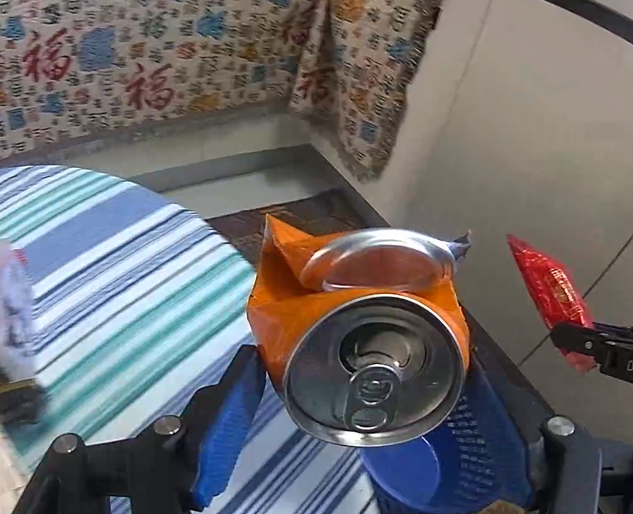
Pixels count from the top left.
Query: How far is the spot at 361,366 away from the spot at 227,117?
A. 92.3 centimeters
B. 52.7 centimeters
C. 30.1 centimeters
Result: A
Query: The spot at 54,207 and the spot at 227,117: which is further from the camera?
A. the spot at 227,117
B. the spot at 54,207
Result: A
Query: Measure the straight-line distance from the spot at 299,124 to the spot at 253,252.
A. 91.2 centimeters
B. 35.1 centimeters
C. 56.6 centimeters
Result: B
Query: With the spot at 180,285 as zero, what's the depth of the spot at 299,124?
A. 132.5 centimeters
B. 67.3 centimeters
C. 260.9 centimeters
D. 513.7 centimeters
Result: B
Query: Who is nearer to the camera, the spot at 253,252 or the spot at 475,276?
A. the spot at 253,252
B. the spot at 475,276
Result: B
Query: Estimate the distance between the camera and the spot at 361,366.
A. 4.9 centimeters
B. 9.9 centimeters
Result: B
